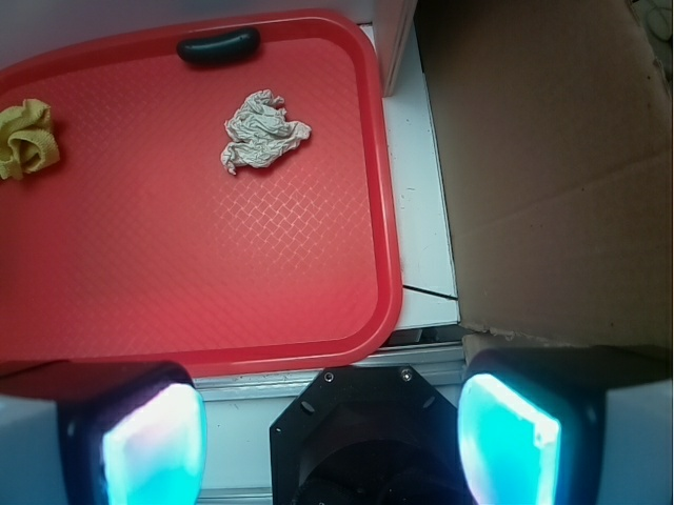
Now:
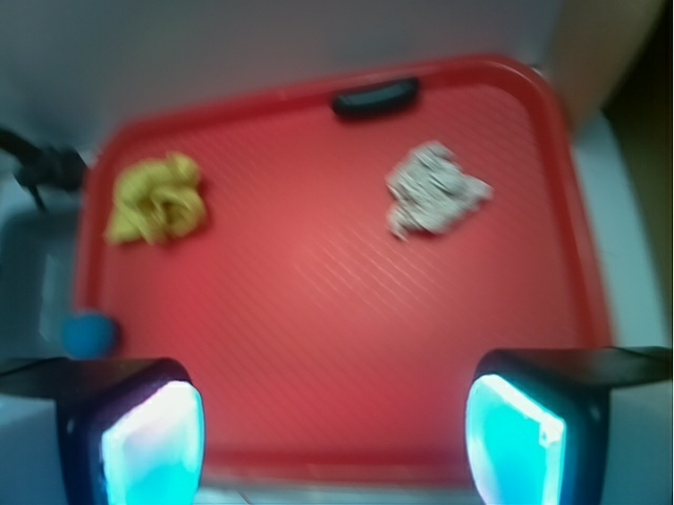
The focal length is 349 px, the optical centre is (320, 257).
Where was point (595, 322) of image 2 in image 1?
[386, 243]
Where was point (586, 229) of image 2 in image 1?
[385, 168]
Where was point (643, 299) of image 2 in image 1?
[435, 226]
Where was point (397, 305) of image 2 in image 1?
[232, 233]
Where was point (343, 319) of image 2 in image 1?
[186, 245]
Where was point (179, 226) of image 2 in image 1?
[35, 165]
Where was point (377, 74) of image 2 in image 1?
[219, 23]
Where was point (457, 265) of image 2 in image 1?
[283, 198]
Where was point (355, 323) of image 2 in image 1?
[196, 249]
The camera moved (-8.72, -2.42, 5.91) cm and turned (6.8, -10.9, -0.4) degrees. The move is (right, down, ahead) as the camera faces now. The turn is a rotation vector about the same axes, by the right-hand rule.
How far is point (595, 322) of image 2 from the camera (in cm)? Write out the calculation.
In image 1: (386, 243)
Lens distortion: too large to triangulate
Estimated depth ≈ 25.1 cm
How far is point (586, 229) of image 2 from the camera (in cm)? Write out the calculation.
In image 1: (385, 168)
Lens distortion: too large to triangulate
Estimated depth ≈ 26.8 cm
